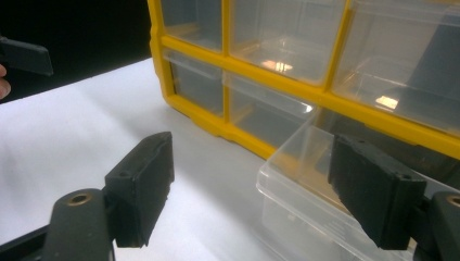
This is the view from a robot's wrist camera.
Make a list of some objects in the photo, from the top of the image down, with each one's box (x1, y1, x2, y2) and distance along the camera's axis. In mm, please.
- yellow drawer cabinet: [149, 0, 460, 159]; 181 mm
- clear plastic drawer: [231, 0, 346, 84]; 216 mm
- clear plastic drawer: [333, 0, 460, 136]; 164 mm
- clear plastic drawer: [162, 0, 221, 51]; 282 mm
- clear plastic drawer: [165, 51, 223, 116]; 336 mm

